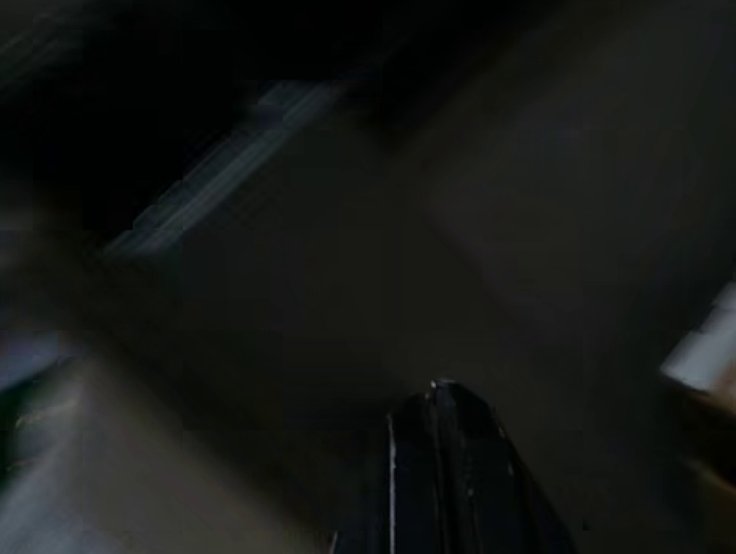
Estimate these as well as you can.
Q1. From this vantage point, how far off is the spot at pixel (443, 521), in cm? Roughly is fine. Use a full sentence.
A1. The range from the camera to the spot at pixel (443, 521) is 8 cm.

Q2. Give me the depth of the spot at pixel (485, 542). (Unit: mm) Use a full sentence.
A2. The distance from the camera to the spot at pixel (485, 542) is 69 mm.

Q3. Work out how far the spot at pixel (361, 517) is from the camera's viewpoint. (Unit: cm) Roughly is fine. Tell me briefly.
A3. The spot at pixel (361, 517) sits 8 cm from the camera.

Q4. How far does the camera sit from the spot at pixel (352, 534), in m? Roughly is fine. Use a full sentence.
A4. The spot at pixel (352, 534) has a depth from the camera of 0.07 m.

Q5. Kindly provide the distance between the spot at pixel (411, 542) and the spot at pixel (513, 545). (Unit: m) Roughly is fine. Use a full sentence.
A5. The vector from the spot at pixel (411, 542) to the spot at pixel (513, 545) has a length of 0.01 m.

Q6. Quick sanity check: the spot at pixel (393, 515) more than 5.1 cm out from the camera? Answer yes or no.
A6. Yes

